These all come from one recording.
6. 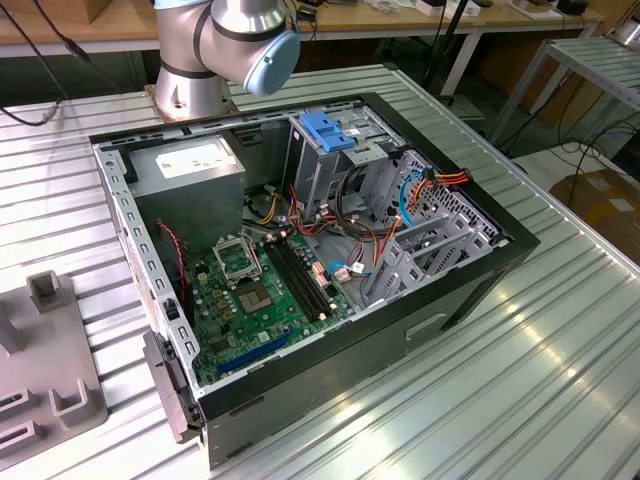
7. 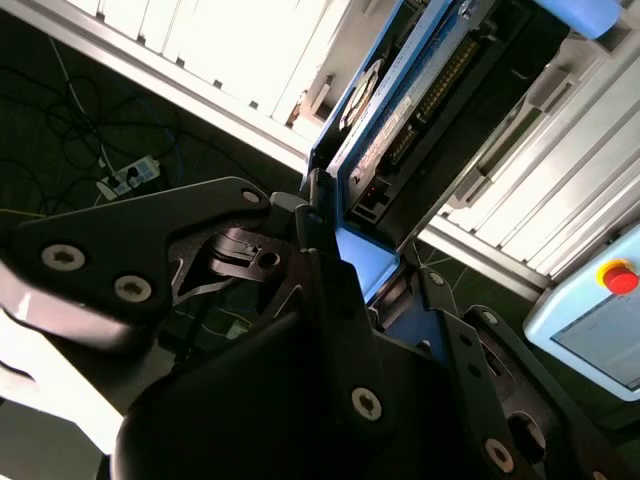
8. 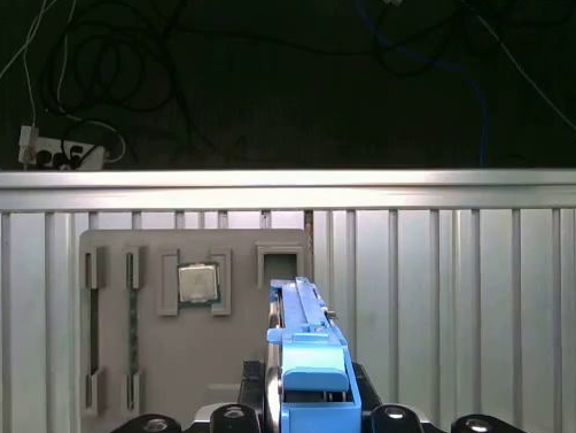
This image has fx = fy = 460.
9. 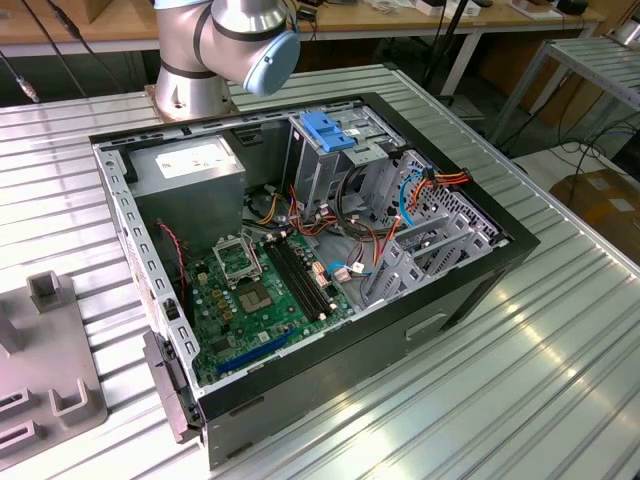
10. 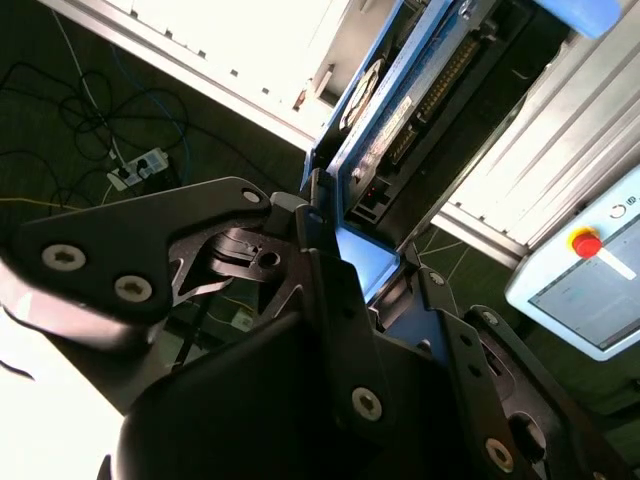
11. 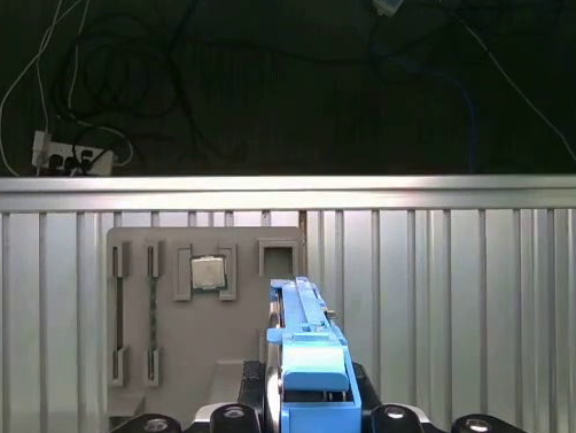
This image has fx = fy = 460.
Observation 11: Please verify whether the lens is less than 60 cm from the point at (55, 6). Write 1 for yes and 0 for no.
0
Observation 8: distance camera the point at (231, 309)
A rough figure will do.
roughly 40 cm
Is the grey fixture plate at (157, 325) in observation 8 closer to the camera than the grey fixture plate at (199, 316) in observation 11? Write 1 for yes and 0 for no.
1
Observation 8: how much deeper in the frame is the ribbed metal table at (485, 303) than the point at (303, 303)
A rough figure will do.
roughly 25 cm
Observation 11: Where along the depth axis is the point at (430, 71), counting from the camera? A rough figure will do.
roughly 135 cm
